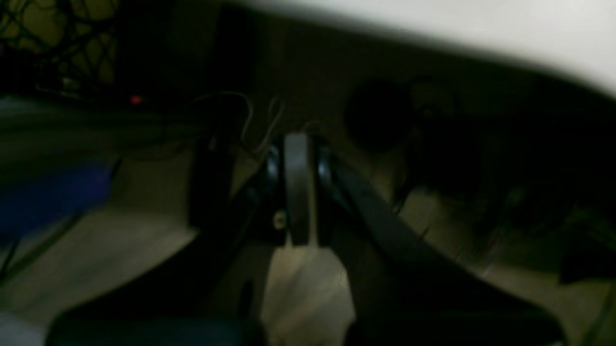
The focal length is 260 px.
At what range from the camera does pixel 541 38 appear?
0.13 metres

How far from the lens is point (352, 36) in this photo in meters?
0.40

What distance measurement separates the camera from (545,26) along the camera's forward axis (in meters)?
0.13

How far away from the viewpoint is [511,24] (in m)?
0.13

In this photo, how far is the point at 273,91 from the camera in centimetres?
42.4

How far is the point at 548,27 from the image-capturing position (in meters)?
0.13
